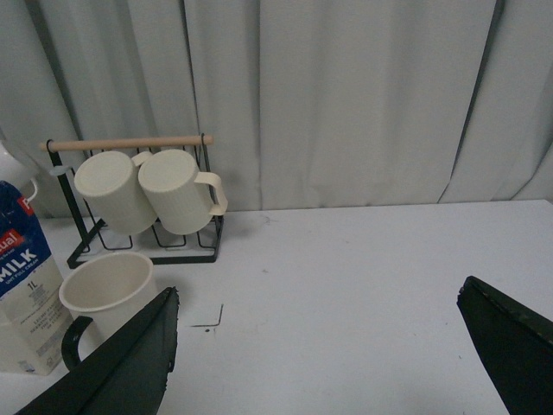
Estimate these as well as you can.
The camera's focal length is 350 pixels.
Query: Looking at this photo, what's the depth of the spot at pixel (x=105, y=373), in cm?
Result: 7 cm.
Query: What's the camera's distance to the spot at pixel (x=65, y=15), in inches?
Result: 18 in.
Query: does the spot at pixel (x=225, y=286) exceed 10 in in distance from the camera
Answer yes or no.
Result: Yes.
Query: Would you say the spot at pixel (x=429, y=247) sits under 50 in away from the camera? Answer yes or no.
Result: Yes.
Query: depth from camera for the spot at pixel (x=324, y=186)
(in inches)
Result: 24 in.
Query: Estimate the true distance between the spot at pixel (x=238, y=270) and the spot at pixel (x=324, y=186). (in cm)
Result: 22 cm.
